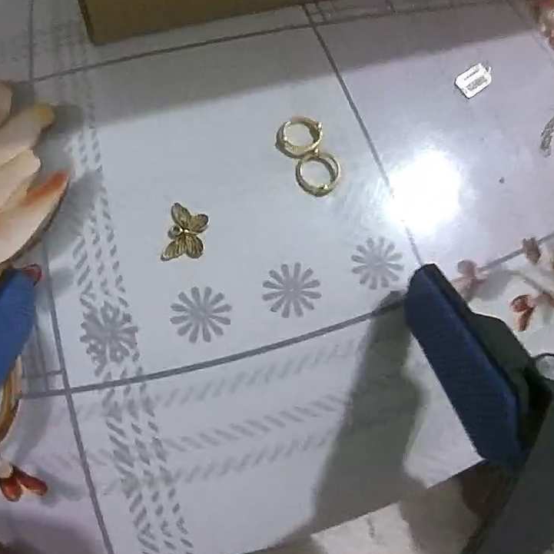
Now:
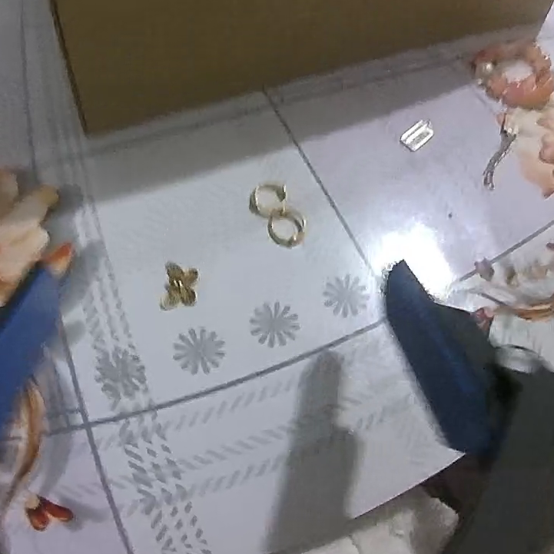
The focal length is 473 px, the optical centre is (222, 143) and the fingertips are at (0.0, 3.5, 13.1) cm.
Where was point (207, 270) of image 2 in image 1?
[219, 216]
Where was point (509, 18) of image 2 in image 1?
out of view
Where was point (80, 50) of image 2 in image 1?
out of view
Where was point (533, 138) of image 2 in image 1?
out of view
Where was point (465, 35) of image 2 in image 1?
out of view
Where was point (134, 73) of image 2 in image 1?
out of view
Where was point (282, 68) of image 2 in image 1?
out of view
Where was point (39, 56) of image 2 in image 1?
out of view
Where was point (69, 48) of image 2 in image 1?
out of view
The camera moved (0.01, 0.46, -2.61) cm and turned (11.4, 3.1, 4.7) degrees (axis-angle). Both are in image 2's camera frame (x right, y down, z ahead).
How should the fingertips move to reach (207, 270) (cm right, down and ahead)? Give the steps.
Same point in image 1: (219, 216)
Lens distortion: small
With the camera's turn undone = (219, 216) rotated by (-11.4, -3.1, -4.7) degrees = (203, 318)
Parallax in y = 318 − 270 = 48 px
Pixels from centre = 318 − 143 = 175 px
Depth = (focal length × move down − pixels from centre × move ahead) / parallax = (473 × 0.46 − 175 × (-2.61)) / 48 = (217.58 − (-456.75)) / 48 = 674.33 / 48 = 14.0 cm
Right of the camera = (x − centre x) × depth / focal length = (207 − 222) × 14.0 / 473 = -0.4 cm
Down from the camera = (y − centre y) × depth / focal length = (270 − 143) × 14.0 / 473 = 3.8 cm
Offset = (right, down, depth) − fingertips = (-0.4, 3.8, 14.0) − (0.0, 3.5, 13.1) = (-0.4, 0.3, 0.9) cm
Between the fingers? maybe
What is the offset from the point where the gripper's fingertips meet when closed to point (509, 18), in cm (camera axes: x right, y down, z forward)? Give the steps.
Same point in image 1: out of view, so can't triangulate
Depth by eye ≈ 23.5 cm
Right of the camera ≈ 17.0 cm
Down from the camera ≈ -7.4 cm
Offset = (right, down, depth) − fingertips = (17.0, -7.4, 23.5) − (0.0, 3.5, 13.1) = (17.0, -10.9, 10.4) cm
Between the fingers? no
